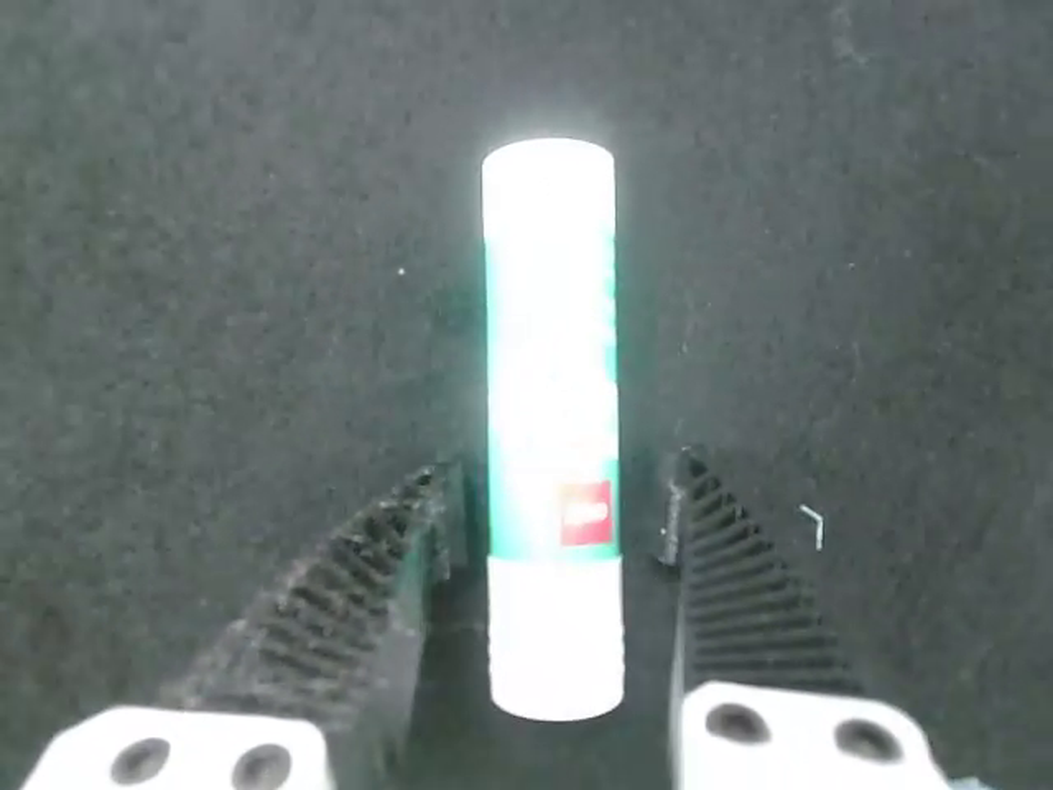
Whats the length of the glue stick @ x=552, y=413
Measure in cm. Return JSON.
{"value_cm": 8.7}
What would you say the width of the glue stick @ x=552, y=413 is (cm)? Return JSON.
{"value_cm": 2.1}
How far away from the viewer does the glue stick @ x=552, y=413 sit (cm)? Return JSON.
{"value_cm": 11.3}
